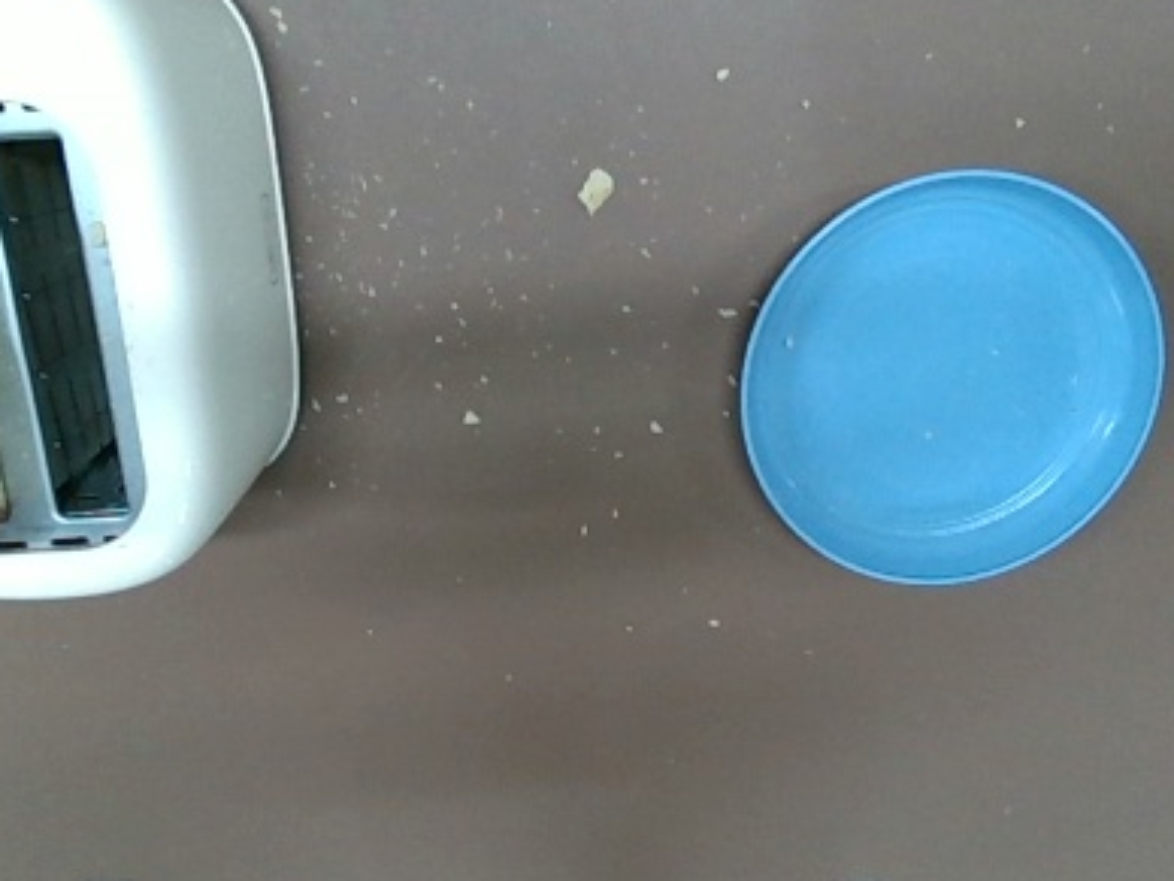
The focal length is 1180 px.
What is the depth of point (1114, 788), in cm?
64.3
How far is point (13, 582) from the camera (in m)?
0.41
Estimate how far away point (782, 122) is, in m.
0.53
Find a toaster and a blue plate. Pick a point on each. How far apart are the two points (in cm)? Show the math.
Toaster: pixel (74, 80), depth ≈ 36.3 cm
Blue plate: pixel (954, 373), depth ≈ 56.1 cm
Offset across the image ≈ 34.8 cm
Depth offset = 56.1 - 36.3 = 19.8 cm
Total distance = sqrt(offset across the image^2 + depth offset^2) = sqrt(34.8^2 + 19.8^2) = 40.0 cm
